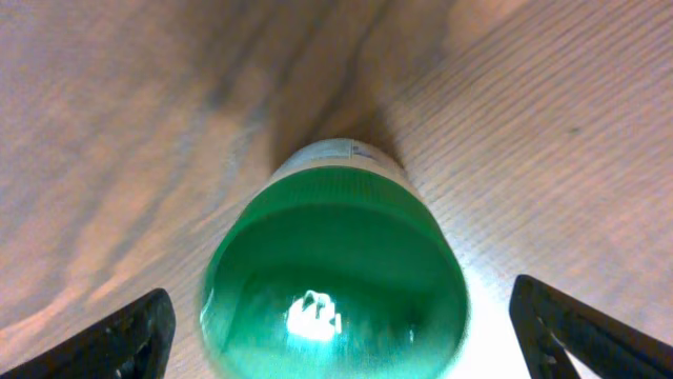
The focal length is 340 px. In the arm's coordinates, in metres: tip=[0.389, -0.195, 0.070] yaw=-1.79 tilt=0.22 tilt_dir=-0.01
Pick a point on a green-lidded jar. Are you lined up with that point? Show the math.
Green-lidded jar: at (334, 293)
Spot straight below the gripper: (332, 313)
Gap right in the image ~ 0.002 m
Gap up in the image ~ 0.016 m
Image right, in the arm's axes = (cos(yaw), sin(yaw)) = (cos(-1.79), sin(-1.79)) = (-0.217, -0.976)
Image up, in the arm's axes = (-sin(yaw), cos(yaw)) = (0.976, -0.217)
Move = gap right * image right + gap up * image up = 0.002 * (-0.217, -0.976) + 0.016 * (0.976, -0.217) = (0.015, -0.005) m
New position = tip + move = (0.389, -0.195) + (0.015, -0.005) = (0.404, -0.200) m
Length of the move = sqrt(0.015**2 + (-0.005)**2) = 0.016 m
Lined up (within 0.02 m)? 0.016 < 0.02, so yes
